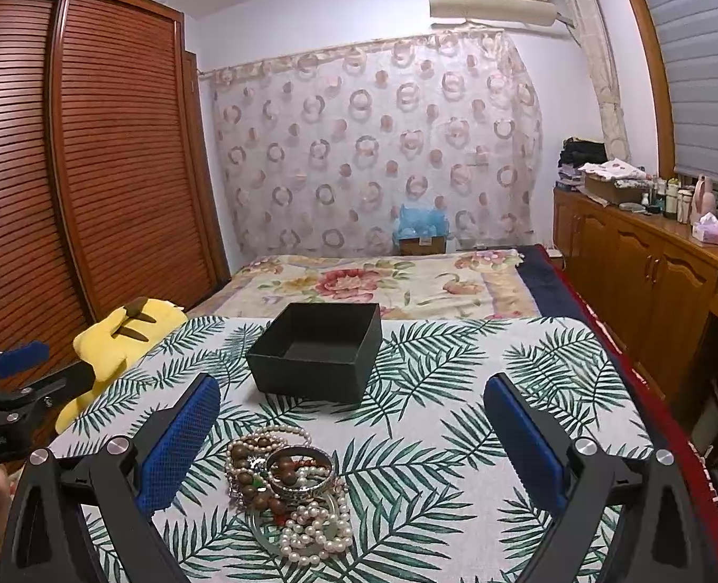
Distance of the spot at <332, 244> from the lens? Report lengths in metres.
The spot at <332, 244> sits about 2.349 m away.
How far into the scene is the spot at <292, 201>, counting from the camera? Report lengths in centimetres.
I'd say 225.7 cm.
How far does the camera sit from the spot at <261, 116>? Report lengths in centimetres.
Depth: 201.5 cm.
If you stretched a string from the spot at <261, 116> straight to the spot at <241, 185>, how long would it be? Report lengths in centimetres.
My estimate is 54.6 cm.
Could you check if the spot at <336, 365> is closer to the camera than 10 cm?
no
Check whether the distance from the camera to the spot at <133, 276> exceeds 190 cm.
no
